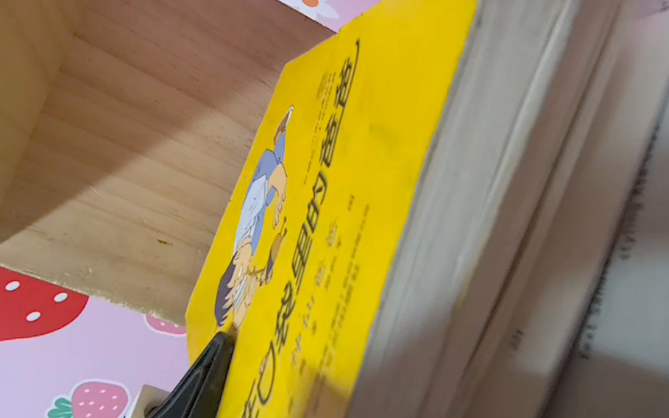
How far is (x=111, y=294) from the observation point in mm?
272

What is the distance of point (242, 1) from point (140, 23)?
0.065m

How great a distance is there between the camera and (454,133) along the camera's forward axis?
0.263 ft

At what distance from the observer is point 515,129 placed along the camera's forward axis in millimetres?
82

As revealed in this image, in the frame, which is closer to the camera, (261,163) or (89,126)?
(261,163)

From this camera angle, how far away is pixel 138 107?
0.948ft

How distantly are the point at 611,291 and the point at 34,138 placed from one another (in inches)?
11.04

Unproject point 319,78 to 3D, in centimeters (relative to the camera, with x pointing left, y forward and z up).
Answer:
(0.6, 16.6, 4.1)

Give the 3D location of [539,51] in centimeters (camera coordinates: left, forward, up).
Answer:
(-3.3, 8.1, 2.4)

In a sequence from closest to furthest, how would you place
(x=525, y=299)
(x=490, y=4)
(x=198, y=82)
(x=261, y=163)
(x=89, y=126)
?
1. (x=490, y=4)
2. (x=525, y=299)
3. (x=261, y=163)
4. (x=89, y=126)
5. (x=198, y=82)

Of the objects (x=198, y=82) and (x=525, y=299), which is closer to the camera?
(x=525, y=299)

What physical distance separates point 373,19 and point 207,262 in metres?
0.181

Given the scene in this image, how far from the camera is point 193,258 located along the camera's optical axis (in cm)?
29.1

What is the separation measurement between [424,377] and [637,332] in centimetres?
3.9

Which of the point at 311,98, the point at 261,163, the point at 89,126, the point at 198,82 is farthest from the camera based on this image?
the point at 198,82

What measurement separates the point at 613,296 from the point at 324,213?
0.061m

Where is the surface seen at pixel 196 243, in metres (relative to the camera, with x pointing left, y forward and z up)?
(0.082, 0.292, -0.019)

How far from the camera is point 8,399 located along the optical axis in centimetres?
59.4

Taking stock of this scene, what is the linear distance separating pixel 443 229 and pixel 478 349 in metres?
0.025

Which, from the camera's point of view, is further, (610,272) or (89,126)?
(89,126)

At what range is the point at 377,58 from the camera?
0.114 metres

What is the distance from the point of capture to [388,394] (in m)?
0.083

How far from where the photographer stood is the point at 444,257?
0.083m
